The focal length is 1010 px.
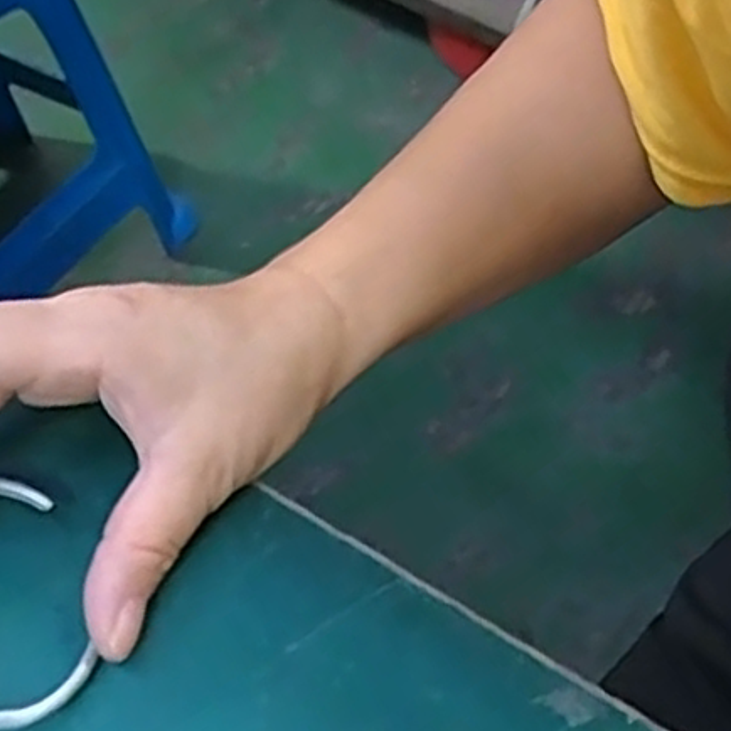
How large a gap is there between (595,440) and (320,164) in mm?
537

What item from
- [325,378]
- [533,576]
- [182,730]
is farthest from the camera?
[533,576]

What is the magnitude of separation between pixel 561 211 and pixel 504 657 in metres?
0.149

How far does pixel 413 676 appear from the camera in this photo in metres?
0.269

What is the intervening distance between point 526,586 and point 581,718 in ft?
2.654

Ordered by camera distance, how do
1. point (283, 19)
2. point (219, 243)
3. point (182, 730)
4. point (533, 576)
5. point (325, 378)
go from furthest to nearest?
point (283, 19) → point (219, 243) → point (533, 576) → point (325, 378) → point (182, 730)

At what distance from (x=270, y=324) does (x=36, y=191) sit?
1.193 metres

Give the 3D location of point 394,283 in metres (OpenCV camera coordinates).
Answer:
(0.009, -0.026, 0.317)

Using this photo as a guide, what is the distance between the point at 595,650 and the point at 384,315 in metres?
0.783

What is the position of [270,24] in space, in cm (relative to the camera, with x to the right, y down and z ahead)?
(-14.1, -50.7, 149.1)

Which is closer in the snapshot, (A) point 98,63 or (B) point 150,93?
(A) point 98,63

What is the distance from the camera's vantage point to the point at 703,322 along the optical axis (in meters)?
1.149

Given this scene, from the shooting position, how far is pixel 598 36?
1.091 ft

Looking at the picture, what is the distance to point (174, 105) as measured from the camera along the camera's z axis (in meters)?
1.394

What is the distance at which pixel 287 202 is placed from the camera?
4.429ft

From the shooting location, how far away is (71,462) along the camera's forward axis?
12.29 inches

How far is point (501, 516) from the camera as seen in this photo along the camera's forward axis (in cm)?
108.1

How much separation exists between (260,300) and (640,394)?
90.5 cm

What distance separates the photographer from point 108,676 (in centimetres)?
27.4

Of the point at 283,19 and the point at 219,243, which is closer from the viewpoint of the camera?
the point at 219,243

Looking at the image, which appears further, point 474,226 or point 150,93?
point 150,93

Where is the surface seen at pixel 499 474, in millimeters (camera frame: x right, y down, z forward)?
(146, 118, 1095)

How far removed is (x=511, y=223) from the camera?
0.330 metres
